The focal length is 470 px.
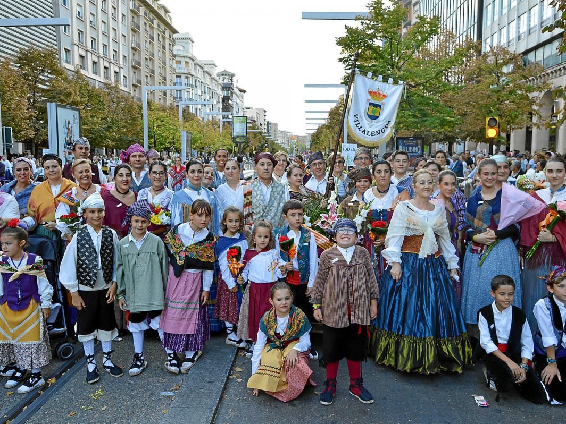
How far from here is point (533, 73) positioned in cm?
2542

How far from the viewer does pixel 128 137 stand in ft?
127

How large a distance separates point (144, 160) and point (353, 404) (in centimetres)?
473

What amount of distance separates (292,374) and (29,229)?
3.33m

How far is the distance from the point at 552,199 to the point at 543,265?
27.9 inches

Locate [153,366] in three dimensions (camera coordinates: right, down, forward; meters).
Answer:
(-1.28, 1.53, 4.59)

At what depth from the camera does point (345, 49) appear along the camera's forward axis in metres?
19.9

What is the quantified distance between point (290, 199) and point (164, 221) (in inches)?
69.4

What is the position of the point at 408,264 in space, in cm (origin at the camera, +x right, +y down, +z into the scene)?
(118, 49, 439)

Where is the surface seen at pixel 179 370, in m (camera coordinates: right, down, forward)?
(-1.00, 1.52, 4.47)

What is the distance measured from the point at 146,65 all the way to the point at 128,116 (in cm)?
3350

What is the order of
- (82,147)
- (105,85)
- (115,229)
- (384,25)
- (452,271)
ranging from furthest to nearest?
(105,85) > (384,25) > (82,147) > (115,229) > (452,271)

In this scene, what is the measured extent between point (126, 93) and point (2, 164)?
113ft

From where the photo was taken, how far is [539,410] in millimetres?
3773

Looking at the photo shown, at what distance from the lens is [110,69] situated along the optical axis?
2095 inches

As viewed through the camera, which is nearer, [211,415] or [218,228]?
[211,415]

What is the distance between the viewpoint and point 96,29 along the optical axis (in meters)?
50.1

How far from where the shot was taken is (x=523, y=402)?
12.8ft

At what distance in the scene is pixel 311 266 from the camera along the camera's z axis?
184 inches

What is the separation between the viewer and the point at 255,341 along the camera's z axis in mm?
4729

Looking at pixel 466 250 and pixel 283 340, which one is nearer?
pixel 283 340

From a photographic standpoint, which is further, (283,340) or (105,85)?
(105,85)

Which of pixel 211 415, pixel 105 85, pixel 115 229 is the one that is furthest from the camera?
pixel 105 85
